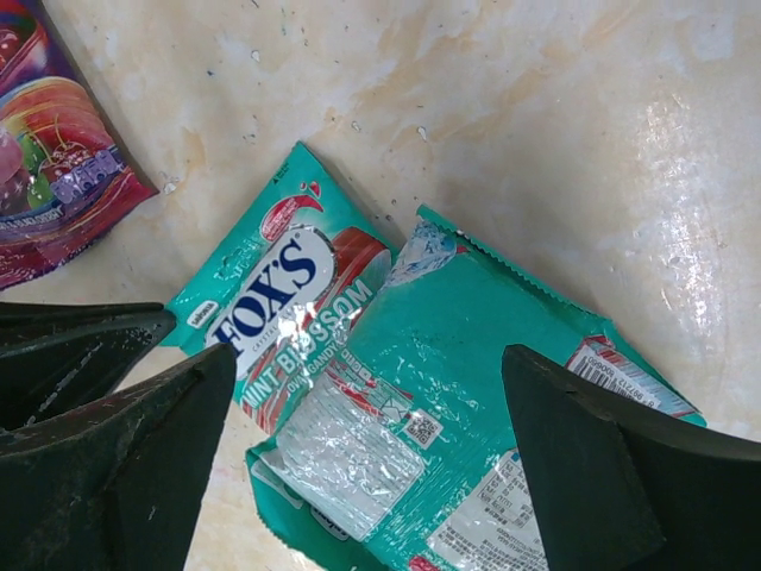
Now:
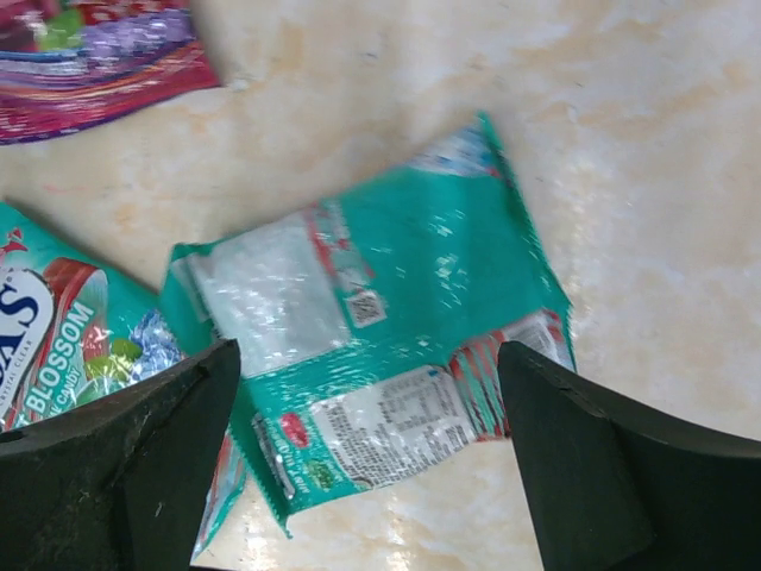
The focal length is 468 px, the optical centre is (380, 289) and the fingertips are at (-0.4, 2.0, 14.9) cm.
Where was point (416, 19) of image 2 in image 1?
[276, 96]
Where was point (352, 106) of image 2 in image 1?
[251, 179]
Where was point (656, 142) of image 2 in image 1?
[506, 134]
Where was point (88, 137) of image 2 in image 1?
[87, 255]
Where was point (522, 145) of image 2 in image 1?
[391, 173]
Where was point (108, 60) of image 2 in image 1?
[74, 201]
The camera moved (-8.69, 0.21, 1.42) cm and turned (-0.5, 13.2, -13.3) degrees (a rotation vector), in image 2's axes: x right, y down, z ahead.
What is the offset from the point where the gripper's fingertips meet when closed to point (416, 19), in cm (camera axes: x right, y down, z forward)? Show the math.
Match in image 1: (276, 96)
Lens distortion: small
With the camera's turn undone = (276, 96) rotated by (0.5, -13.2, 13.3) degrees = (208, 44)
Disparity in x = 208 − 416 = -208 px
Pixels from centre = 208 − 380 = -172 px
Depth = (focal length × move right − pixels from centre × move ahead) ÷ disparity = (468 × (-8.69) − (-172) × 1.42) ÷ (-208) = (-4066.92 − (-244.24)) ÷ (-208) = -3822.68 ÷ (-208) = 18.4 cm
Right of the camera = (x − centre x) × depth ÷ focal length = (416 − 380) × 18.4 ÷ 468 = 1.4 cm
Down from the camera = (y − centre y) × depth ÷ focal length = (19 − 289) × 18.4 ÷ 468 = -10.6 cm
From the fingertips = (right, down, depth) − fingertips = (1.4, -10.6, 18.4) − (-0.4, 2.0, 14.9) = (1.8, -12.6, 3.5) cm
Between the fingers? no
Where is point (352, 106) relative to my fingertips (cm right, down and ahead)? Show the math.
Match in image 1: (251, 179)
Lens distortion: small
With the camera's turn undone = (251, 179) rotated by (0.5, -13.2, 13.3) degrees = (159, 122)
Disparity in x = 159 − 352 = -193 px
Pixels from centre = 159 − 380 = -221 px
Depth = (focal length × move right − pixels from centre × move ahead) ÷ disparity = (468 × (-8.69) − (-221) × 1.42) ÷ (-193) = (-4066.92 − (-313.82)) ÷ (-193) = -3753.1 ÷ (-193) = 19.4 cm
Right of the camera = (x − centre x) × depth ÷ focal length = (352 − 380) × 19.4 ÷ 468 = -1.2 cm
Down from the camera = (y − centre y) × depth ÷ focal length = (106 − 289) × 19.4 ÷ 468 = -7.6 cm
From the fingertips = (right, down, depth) − fingertips = (-1.2, -7.6, 19.4) − (-0.4, 2.0, 14.9) = (-0.8, -9.6, 4.5) cm
Between the fingers? no
